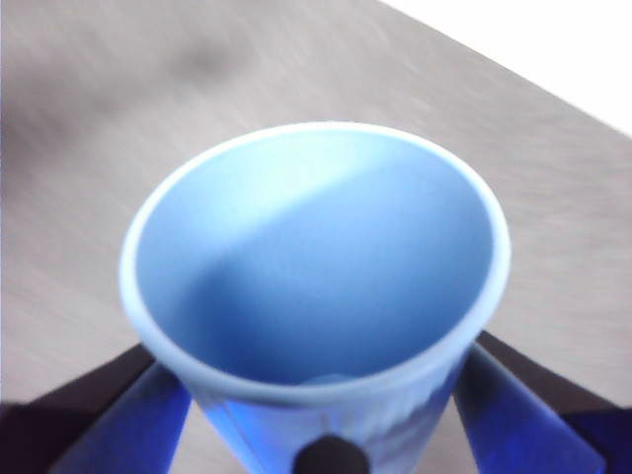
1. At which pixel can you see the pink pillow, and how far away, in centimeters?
I can't find the pink pillow in this picture.
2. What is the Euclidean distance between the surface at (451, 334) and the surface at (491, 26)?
70.3 centimeters
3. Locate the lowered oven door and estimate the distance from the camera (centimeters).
I can't spot any lowered oven door.
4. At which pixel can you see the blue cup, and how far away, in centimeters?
(316, 266), 13.9 centimeters
